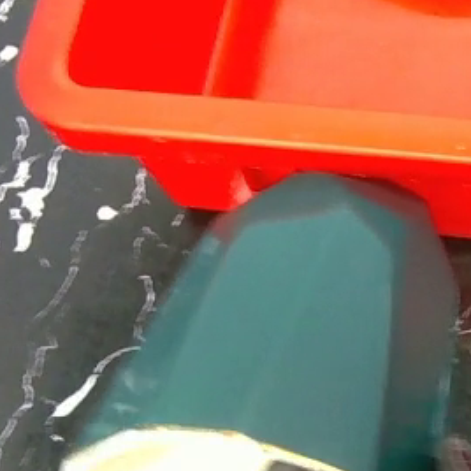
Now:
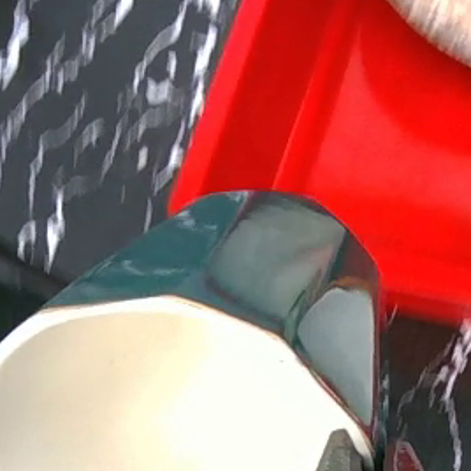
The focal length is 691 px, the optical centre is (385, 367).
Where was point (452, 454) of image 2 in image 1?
out of view
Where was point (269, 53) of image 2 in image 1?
out of view
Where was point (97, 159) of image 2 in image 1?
out of view
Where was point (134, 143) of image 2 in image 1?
out of view
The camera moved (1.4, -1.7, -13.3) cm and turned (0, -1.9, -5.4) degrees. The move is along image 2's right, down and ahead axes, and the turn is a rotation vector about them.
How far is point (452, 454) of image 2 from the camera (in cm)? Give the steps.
In image 1: out of view, so can't triangulate
Estimated depth ≈ 36.2 cm
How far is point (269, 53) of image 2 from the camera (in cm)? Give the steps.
In image 1: out of view, so can't triangulate
Estimated depth ≈ 36.5 cm
